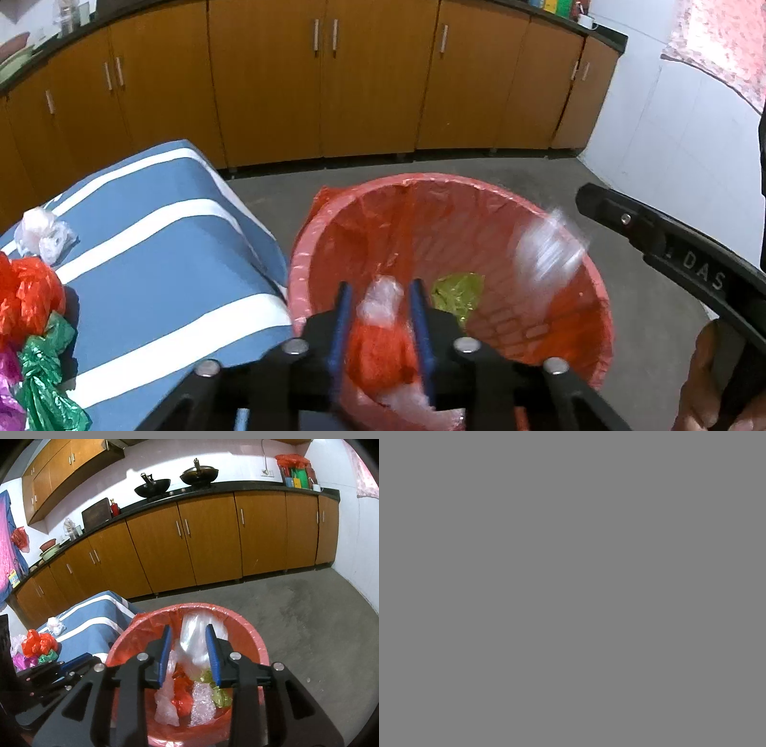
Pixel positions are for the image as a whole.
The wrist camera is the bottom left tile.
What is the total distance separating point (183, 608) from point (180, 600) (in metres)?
0.865

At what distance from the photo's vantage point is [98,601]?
1.391ft

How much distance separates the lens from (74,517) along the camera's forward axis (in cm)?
125.8

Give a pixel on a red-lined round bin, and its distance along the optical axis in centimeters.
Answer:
(251, 631), 22.2 centimeters

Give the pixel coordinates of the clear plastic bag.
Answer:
(199, 645)

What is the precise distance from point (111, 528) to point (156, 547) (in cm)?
38.7

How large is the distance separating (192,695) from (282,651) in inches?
23.03

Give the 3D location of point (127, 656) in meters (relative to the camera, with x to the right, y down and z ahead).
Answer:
(-0.126, 0.130, 0.263)

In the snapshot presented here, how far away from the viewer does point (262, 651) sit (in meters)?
0.184

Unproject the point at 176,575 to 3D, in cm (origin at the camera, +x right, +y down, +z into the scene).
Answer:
(-9.4, -14.2, 112.8)

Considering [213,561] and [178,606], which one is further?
[213,561]

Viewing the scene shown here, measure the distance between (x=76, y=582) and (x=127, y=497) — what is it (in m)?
1.034

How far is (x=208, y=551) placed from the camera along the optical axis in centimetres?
100.3

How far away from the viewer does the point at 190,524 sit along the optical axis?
89.2 cm

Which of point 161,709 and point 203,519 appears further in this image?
point 203,519

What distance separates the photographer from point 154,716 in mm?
212

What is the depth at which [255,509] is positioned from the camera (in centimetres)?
79.6

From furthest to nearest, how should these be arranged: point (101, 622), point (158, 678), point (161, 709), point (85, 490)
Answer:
1. point (85, 490)
2. point (101, 622)
3. point (161, 709)
4. point (158, 678)

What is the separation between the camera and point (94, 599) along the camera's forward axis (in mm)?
440
